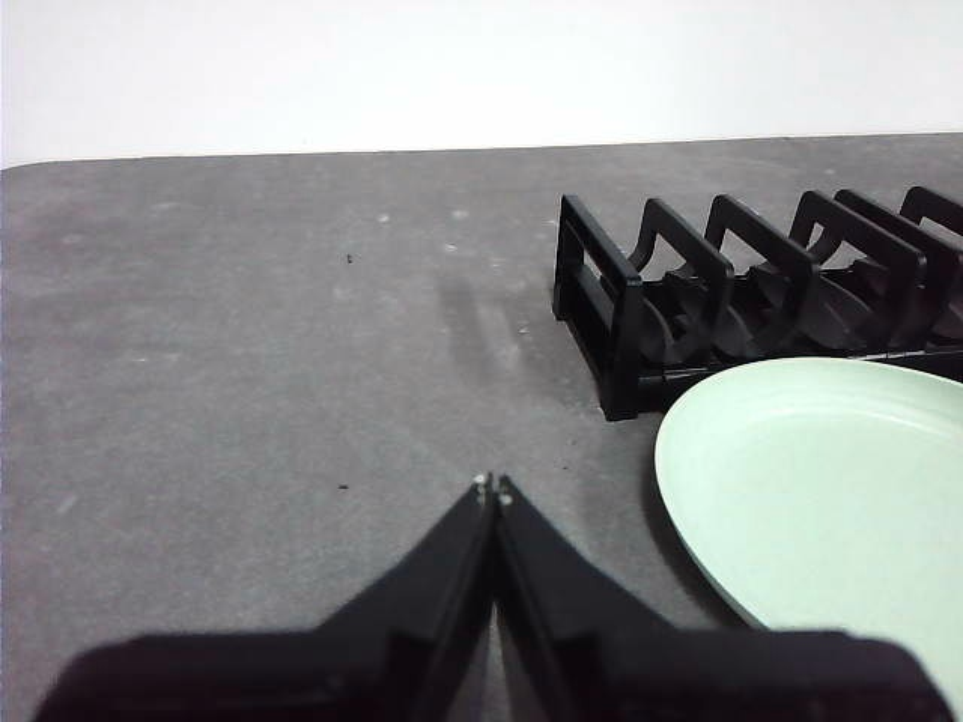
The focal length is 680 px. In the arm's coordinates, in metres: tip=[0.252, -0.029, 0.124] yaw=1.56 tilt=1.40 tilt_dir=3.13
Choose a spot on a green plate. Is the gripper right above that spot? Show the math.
Green plate: pixel (810, 473)
Where the gripper would land: below the image
Offset right in the image ≈ 0.148 m
Offset up in the image ≈ 0.145 m
Image right, in the arm's axes = (cos(yaw), sin(yaw)) = (cos(1.56), sin(1.56)) = (0.011, 1.000)
Image up, in the arm's axes = (-sin(yaw), cos(yaw)) = (-1.000, 0.011)
Move = offset right · image right + offset up · image up = 0.148 · (0.011, 1.000) + 0.145 · (-1.000, 0.011) = (-0.143, 0.150) m
Goal = tip + move = (0.252, -0.029) + (-0.143, 0.150) = (0.109, 0.121) m
Length of the move = √((-0.143)² + 0.150²) = 0.207 m
Lined up (within 0.02 m)? 0.207 ≥ 0.02, so no
